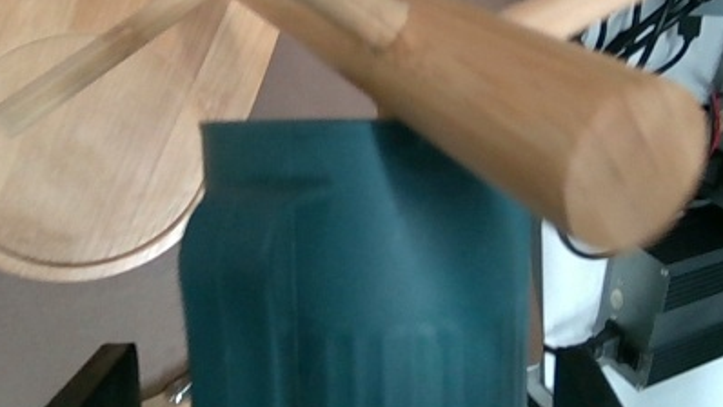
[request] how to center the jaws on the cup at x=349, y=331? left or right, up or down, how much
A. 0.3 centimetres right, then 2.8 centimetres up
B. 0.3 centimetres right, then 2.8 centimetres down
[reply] A.
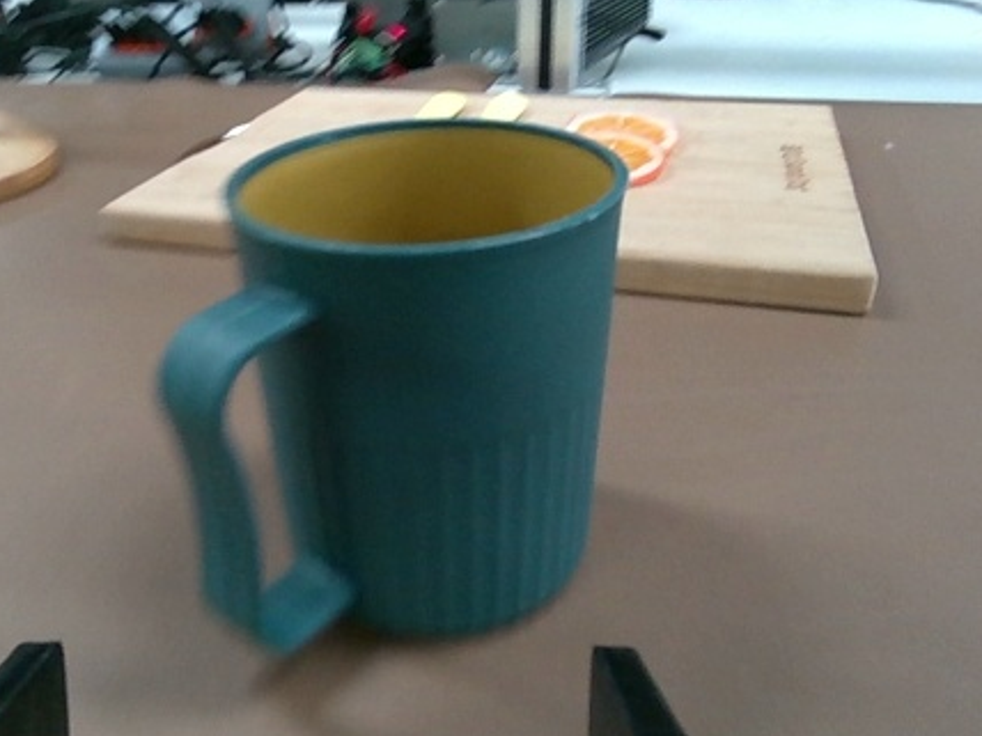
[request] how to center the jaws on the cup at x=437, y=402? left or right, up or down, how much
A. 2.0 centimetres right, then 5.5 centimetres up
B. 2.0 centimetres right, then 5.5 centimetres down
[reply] A.
